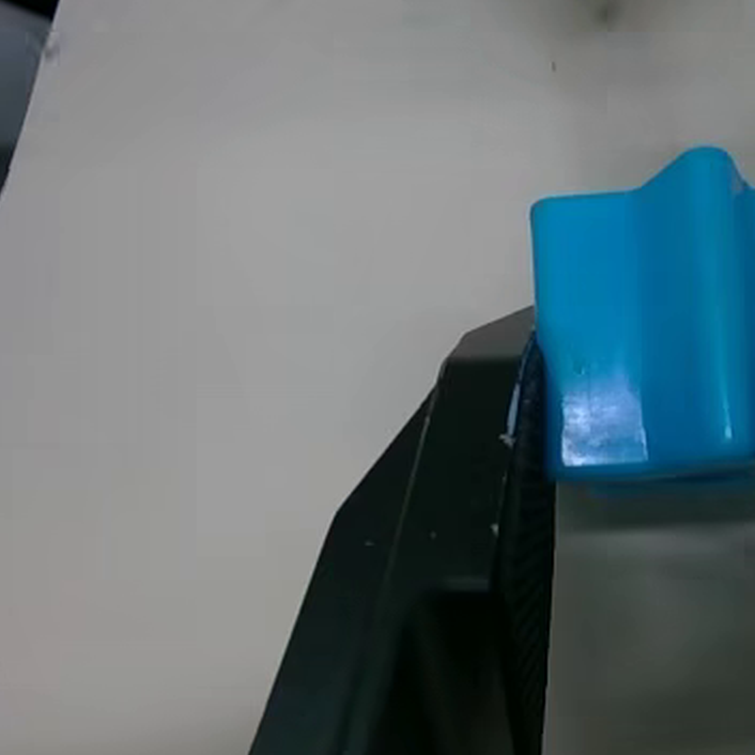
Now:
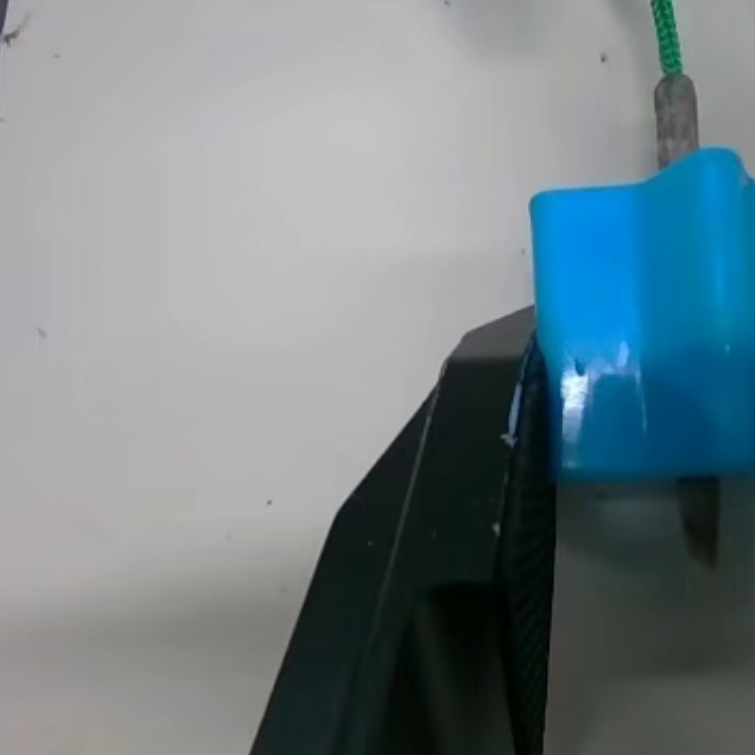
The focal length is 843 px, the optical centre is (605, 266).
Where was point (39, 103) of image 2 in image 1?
[70, 104]
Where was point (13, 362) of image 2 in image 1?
[24, 327]
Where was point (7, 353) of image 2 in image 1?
[19, 319]
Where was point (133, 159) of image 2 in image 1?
[148, 149]
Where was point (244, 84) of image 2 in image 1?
[253, 84]
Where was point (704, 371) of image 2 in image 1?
moved
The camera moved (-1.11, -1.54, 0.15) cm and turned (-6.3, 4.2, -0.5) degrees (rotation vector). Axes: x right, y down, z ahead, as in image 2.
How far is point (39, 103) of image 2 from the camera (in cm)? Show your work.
In image 1: (70, 104)
Lens distortion: too large to triangulate
Depth by eye ≈ 11.0 cm
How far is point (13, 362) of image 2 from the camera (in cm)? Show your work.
In image 1: (24, 327)
Lens distortion: too large to triangulate
Depth by eye ≈ 9.8 cm
